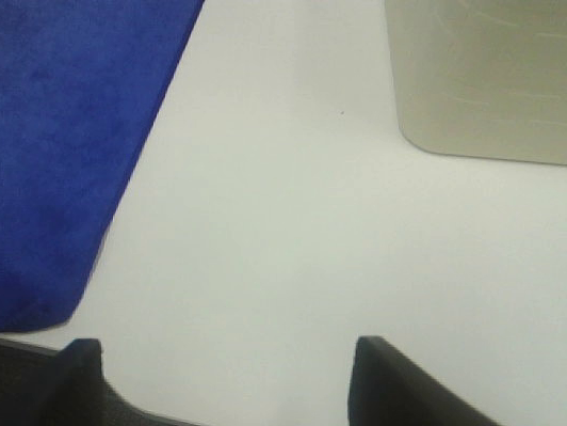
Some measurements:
**Question:** Do we move right or left to line up with the beige bin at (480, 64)? Use a full sentence.
**Answer:** Relative to my fingers, the beige bin is on my right.

**Question:** pointing at the royal-blue towel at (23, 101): required horizontal and vertical move
Roughly is fine. Use a full sentence.
**Answer:** Before approaching the royal-blue towel, the arm must first move 15 centimeters left and 2 centimeters up.

**Question:** What up/down adjustment of the end effector, in its own frame, centers it on the beige bin? Roughly is fine. Use a full sentence.
**Answer:** In the gripper frame, the vertical correction needed to align with the beige bin is 5 centimeters up.

**Question:** would 10 centimeters of forward travel leave the gripper short of the beige bin
Write 1 for yes and 0 for no.
**Answer:** 1

